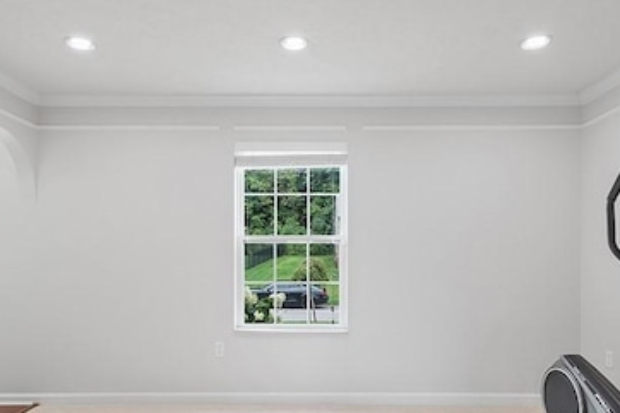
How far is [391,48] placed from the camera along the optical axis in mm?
3521

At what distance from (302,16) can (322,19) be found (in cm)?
12

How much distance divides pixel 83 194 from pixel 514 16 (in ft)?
11.2

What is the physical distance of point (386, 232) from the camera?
4.49m

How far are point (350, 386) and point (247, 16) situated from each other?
114 inches

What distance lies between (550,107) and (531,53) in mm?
1071

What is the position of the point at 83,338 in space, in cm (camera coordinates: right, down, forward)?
(-184, 108, 440)

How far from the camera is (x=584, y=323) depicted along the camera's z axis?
4.30m

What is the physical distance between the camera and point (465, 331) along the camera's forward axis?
14.4ft

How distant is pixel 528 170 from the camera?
4513 mm

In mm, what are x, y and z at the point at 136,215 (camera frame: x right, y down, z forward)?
(-1418, 78, 4507)

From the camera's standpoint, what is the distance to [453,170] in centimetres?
454

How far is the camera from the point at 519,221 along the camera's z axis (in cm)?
448

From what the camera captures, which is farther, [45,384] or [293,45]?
[45,384]

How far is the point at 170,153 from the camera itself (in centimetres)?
456

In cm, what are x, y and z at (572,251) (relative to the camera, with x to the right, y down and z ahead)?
(211, 37, 444)

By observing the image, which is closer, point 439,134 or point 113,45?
point 113,45

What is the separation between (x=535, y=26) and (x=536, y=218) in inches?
70.2

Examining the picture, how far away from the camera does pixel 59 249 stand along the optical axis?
4461 mm

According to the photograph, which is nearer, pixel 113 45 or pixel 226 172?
pixel 113 45

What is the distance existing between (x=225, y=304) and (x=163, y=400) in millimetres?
917
